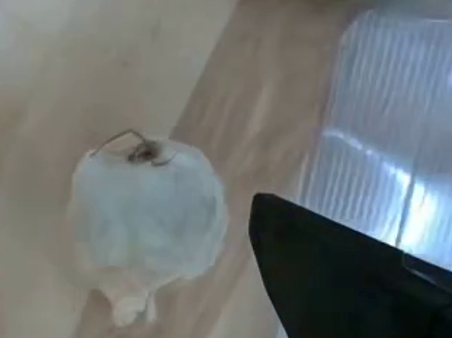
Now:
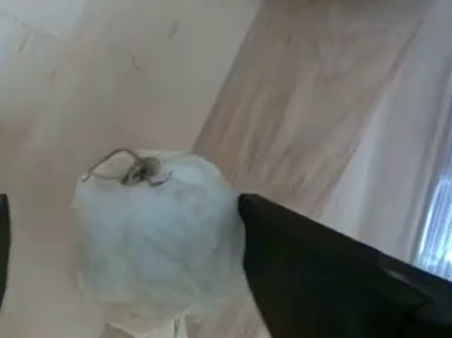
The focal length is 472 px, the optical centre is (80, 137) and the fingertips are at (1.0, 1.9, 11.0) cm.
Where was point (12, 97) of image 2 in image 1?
[7, 88]
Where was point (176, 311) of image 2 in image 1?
[164, 277]
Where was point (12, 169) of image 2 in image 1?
[6, 152]
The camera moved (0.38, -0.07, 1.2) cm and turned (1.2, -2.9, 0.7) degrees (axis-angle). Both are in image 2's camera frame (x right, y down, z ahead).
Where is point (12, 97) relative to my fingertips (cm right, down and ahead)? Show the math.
In image 1: (7, 88)
Lens distortion: small
With the camera's turn undone = (7, 88) rotated by (-1.2, 2.9, -0.7) degrees = (31, 99)
Parallax in x = 31 − 12 = 19 px
Pixels from centre = 31 − 80 = -49 px
Depth = (focal length × move right − pixels from centre × move ahead) ÷ parallax = (472 × 0.38 − (-49) × 1.2) ÷ 19 = (179.36 − (-58.8)) ÷ 19 = 238.16 ÷ 19 = 12.5 cm
Right of the camera = (x − centre x) × depth ÷ focal length = (12 − 80) × 12.5 ÷ 472 = -1.8 cm
Down from the camera = (y − centre y) × depth ÷ focal length = (97 − 137) × 12.5 ÷ 472 = -1.1 cm
From the fingertips = (right, down, depth) − fingertips = (-1.8, -1.1, 12.5) − (1.0, 1.9, 11.0) = (-2.8, -3.0, 1.5) cm
Would closing now pinch that exact spot? no
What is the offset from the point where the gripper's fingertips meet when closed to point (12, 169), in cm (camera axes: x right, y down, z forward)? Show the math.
In image 1: (6, 152)
Lens distortion: small
With the camera's turn undone = (6, 152) rotated by (-1.2, 2.9, -0.7) degrees = (30, 163)
Parallax in x = 30 − 12 = 18 px
Pixels from centre = 30 − 80 = -50 px
Depth = (focal length × move right − pixels from centre × move ahead) ÷ parallax = (472 × 0.38 − (-50) × 1.2) ÷ 18 = (179.36 − (-60)) ÷ 18 = 239.36 ÷ 18 = 13.3 cm
Right of the camera = (x − centre x) × depth ÷ focal length = (12 − 80) × 13.3 ÷ 472 = -1.9 cm
Down from the camera = (y − centre y) × depth ÷ focal length = (169 − 137) × 13.3 ÷ 472 = 0.9 cm
From the fingertips = (right, down, depth) − fingertips = (-1.9, 0.9, 13.3) − (1.0, 1.9, 11.0) = (-2.9, -1.0, 2.3) cm
Would closing now pinch that exact spot? no
